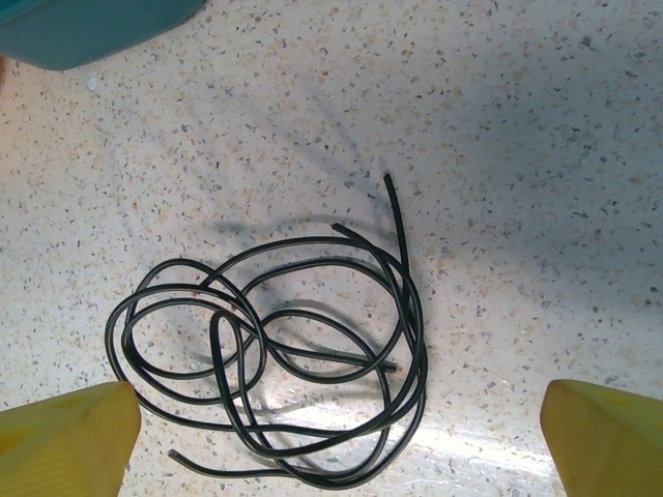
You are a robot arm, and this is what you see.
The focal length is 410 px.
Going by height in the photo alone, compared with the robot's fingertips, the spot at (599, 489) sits lower.
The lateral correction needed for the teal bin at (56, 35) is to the left.
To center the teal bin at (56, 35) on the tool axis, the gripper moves 13.4 centimetres to the left and 8.0 centimetres up.
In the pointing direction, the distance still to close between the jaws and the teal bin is 14.8 centimetres.
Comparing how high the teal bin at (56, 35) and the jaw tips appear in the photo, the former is higher.
